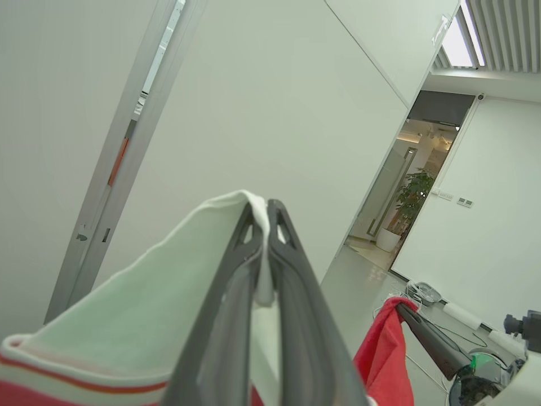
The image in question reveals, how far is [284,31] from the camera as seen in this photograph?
67.2cm

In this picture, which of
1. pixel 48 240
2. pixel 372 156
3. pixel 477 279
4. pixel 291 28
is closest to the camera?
pixel 48 240

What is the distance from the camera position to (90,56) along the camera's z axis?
45.7 centimetres

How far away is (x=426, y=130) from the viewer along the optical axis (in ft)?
13.610

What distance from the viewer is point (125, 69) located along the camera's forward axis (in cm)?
49.9

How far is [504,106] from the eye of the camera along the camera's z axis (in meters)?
3.274

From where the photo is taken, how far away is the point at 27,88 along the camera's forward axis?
1.366 ft

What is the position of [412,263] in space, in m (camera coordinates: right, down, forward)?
(1.806, 0.770, 3.610)

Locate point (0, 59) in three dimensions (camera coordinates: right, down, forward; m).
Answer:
(-0.421, -0.224, 0.381)

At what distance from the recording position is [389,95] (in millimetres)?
1046

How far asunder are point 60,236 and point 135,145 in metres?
0.240

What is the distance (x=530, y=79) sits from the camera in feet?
8.872

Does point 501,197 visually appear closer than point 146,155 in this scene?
No

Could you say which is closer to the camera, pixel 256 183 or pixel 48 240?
pixel 48 240

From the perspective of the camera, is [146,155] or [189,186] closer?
[146,155]

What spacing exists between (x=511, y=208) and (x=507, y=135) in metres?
0.854

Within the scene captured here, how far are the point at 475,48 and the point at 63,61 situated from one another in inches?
138.37

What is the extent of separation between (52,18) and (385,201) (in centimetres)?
459.4

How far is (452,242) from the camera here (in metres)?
3.378

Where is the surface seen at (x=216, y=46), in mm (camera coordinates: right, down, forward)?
(-119, -346, 589)

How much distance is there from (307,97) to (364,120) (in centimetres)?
31.1

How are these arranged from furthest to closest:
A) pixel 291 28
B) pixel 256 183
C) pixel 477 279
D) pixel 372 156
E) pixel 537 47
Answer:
pixel 477 279 > pixel 537 47 > pixel 372 156 > pixel 256 183 > pixel 291 28

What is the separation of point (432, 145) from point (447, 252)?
63.59 inches
